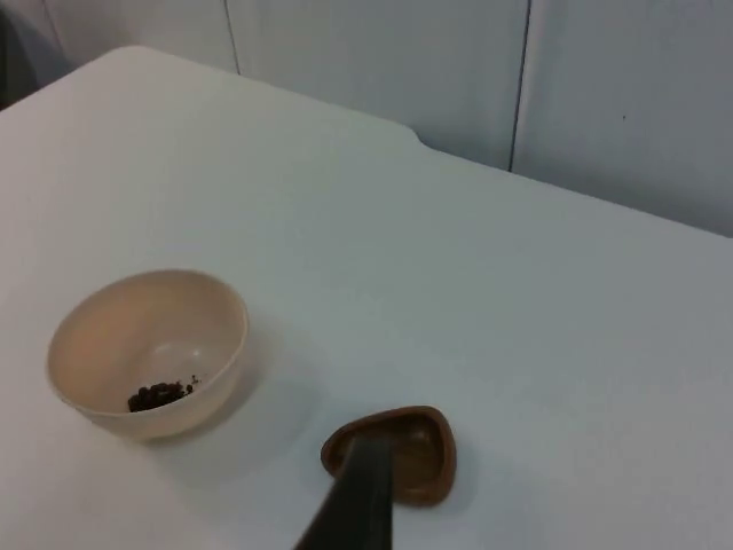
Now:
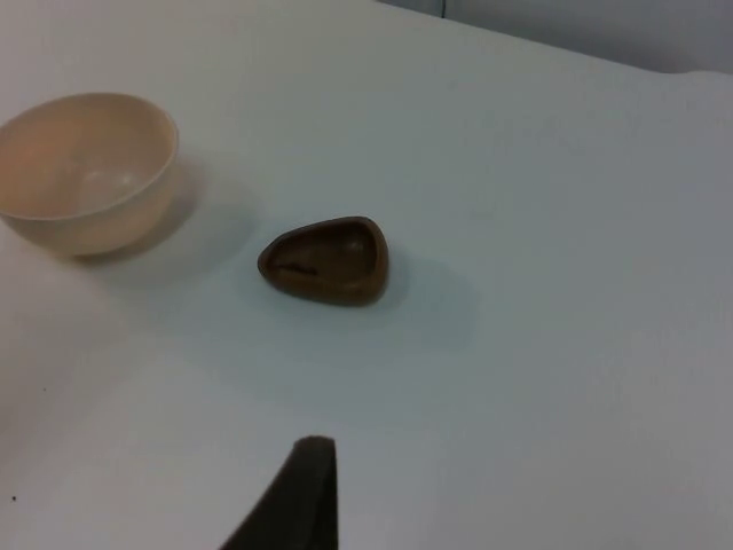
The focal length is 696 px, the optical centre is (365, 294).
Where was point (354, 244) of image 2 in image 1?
[420, 434]
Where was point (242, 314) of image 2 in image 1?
[303, 511]
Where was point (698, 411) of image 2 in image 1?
out of view
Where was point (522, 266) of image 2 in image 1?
[597, 466]
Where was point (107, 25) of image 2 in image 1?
[183, 178]
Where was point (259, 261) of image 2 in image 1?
[322, 453]
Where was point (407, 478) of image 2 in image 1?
out of view
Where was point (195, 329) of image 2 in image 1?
[255, 527]
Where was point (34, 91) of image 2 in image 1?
[112, 248]
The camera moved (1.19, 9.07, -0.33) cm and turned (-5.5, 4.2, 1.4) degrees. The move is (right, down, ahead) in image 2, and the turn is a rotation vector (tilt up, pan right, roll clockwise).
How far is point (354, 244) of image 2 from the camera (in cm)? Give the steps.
In image 1: (420, 434)
Lens distortion: small
Without the rotation = (420, 434) rotated by (5.5, -4.2, -1.4) degrees = (371, 365)
Disparity in y = 365 - 244 = 121 px
Pixels from centre = 365 - 294 = 71 px
Depth = (focal length * move down - pixels from centre * move ahead) / disparity = (696 * 9.07 - 71 * (-0.33)) / 121 = (6312.72 - (-23.43)) / 121 = 6336.15 / 121 = 52.4 cm
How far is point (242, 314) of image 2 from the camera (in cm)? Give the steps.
In image 1: (303, 511)
Lens distortion: small
Without the rotation = (303, 511) rotated by (5.5, -4.2, -1.4) degrees = (258, 443)
Disparity in y = 443 - 314 = 129 px
Pixels from centre = 443 - 294 = 149 px
Depth = (focal length * move down - pixels from centre * move ahead) / disparity = (696 * 9.07 - 149 * (-0.33)) / 129 = (6312.72 - (-49.17)) / 129 = 6361.89 / 129 = 49.3 cm
